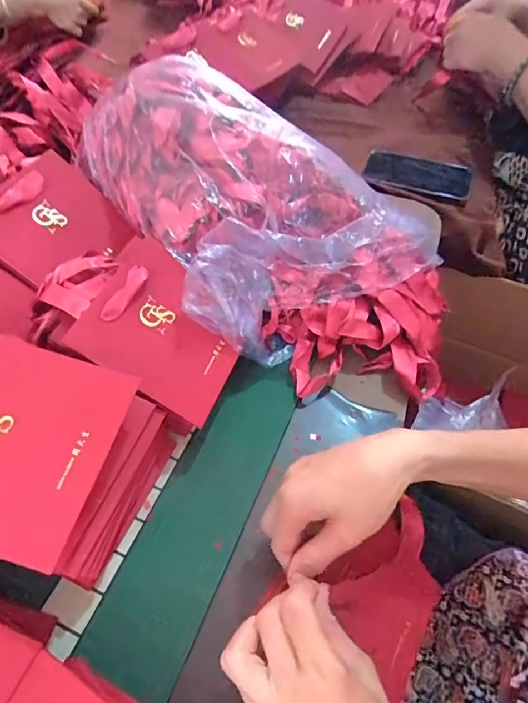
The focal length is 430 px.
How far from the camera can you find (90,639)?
0.336 m

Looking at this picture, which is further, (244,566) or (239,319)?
(239,319)

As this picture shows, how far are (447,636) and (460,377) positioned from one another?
556 millimetres

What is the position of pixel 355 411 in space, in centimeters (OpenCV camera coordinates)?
(9.8, 6.3, 45.9)

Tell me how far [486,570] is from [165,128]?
1.810ft

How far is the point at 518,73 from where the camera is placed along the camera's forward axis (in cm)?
64.7

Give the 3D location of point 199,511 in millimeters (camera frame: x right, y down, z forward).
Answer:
(-58, 144, 387)

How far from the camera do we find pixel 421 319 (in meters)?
0.488

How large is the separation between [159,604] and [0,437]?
18.3cm

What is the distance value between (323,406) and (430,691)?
28.2 centimetres

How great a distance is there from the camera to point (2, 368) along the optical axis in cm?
32.2

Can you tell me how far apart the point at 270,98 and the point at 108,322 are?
541mm

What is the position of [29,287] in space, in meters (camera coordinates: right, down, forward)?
(-0.239, -0.065, 0.441)

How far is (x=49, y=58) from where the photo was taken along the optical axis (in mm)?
617

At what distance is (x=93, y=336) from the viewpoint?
36.8 centimetres

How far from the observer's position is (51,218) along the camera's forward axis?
467mm

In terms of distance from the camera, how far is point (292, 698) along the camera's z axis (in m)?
0.243

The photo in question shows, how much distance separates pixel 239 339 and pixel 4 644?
0.293 metres

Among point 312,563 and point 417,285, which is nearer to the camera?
point 312,563

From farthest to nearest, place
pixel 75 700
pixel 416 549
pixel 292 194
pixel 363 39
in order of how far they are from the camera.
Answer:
1. pixel 363 39
2. pixel 292 194
3. pixel 416 549
4. pixel 75 700

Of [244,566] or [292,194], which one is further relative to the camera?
[292,194]

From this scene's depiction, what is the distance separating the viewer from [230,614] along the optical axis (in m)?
0.349

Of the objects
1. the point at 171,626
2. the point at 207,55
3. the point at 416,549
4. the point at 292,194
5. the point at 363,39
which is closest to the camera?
the point at 171,626
